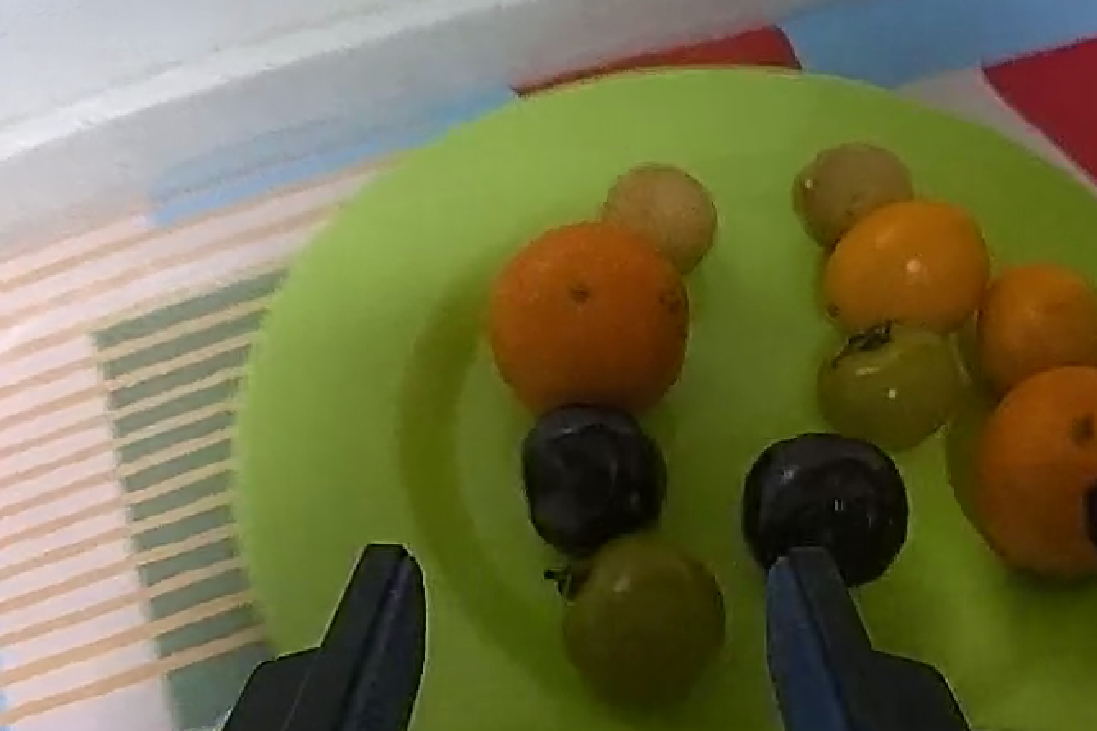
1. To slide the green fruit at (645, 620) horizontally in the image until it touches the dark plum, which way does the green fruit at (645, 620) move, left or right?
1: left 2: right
2
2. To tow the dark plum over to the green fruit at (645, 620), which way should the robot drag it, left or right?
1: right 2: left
2
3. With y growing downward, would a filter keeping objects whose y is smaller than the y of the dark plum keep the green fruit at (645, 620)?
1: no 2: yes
1
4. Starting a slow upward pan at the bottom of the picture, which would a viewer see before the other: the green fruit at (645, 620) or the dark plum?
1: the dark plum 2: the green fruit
2
